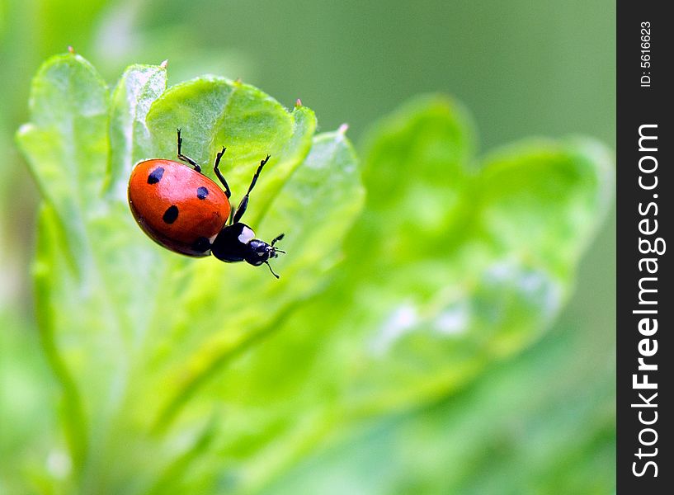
the blurred leaf seen at x=425, y=282 depth estimate (centimetres): 8.5
